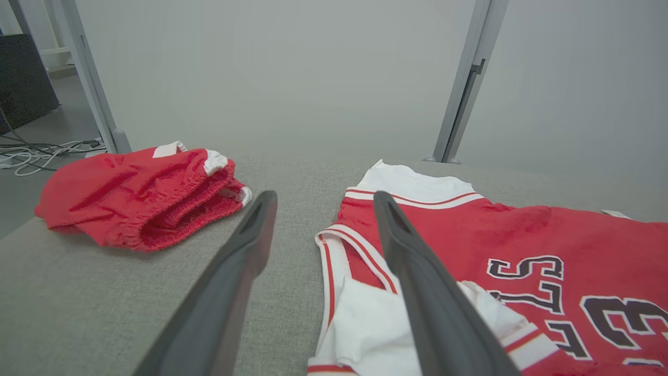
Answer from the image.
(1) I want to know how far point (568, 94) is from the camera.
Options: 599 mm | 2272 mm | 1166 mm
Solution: 599 mm
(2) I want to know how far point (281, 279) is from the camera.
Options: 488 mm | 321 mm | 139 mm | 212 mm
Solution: 212 mm
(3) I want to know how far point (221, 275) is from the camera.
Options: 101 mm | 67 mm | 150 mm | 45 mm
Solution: 67 mm
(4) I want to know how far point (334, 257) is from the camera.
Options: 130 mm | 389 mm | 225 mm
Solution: 225 mm
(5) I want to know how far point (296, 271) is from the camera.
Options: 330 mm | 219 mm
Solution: 219 mm
